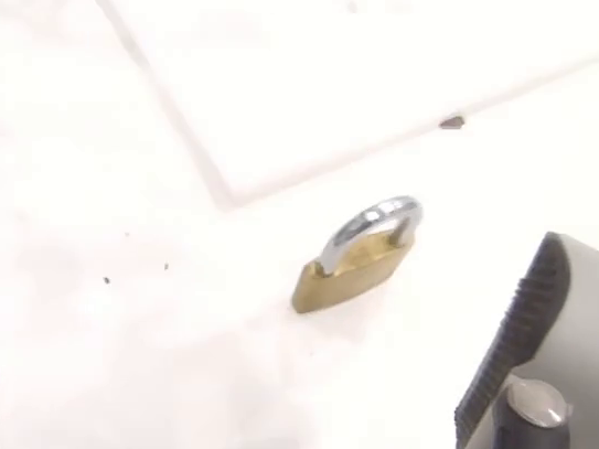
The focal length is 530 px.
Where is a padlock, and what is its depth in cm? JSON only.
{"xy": [357, 257], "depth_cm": 19.6}
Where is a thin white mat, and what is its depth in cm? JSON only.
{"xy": [351, 19], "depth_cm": 28.9}
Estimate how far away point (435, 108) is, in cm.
26.7
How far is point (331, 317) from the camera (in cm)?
21.6
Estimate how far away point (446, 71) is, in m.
0.28
